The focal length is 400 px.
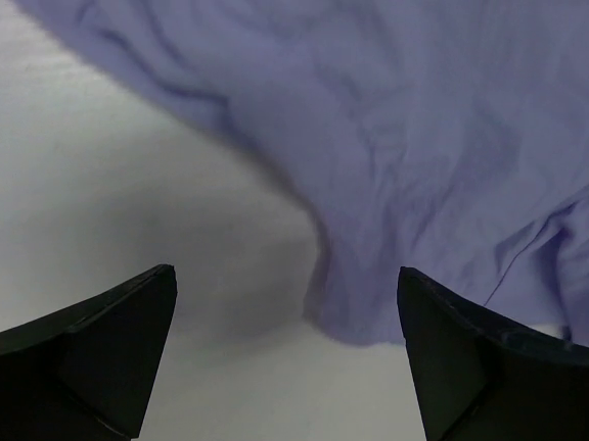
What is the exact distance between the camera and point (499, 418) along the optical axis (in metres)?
0.071

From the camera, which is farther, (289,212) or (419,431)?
(419,431)

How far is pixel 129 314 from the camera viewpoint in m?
0.110

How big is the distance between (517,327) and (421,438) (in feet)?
0.904

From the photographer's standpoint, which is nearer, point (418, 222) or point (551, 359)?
point (551, 359)

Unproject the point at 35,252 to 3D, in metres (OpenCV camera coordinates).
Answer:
(-0.127, 0.016, 0.195)

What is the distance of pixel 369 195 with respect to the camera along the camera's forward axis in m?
0.215

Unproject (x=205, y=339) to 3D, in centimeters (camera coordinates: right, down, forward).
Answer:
(-5.2, 6.9, 23.1)

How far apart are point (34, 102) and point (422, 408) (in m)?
0.197

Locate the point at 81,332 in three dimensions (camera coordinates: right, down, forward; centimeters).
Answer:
(-4.7, 2.5, 8.7)

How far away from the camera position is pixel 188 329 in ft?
0.741

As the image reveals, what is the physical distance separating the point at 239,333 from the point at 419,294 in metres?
0.143

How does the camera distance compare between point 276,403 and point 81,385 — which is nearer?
point 81,385

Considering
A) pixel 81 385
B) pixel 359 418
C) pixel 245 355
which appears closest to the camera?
pixel 81 385

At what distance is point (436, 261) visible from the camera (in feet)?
0.801

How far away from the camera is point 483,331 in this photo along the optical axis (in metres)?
0.084

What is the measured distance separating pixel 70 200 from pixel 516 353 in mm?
196

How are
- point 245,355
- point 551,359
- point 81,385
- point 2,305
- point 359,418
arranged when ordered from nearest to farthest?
point 551,359, point 81,385, point 2,305, point 245,355, point 359,418

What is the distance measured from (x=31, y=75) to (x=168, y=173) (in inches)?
2.75

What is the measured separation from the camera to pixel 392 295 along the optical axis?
0.802 ft

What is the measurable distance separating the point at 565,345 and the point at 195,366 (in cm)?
20.4

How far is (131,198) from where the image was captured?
201 mm

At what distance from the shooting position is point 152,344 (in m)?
0.128
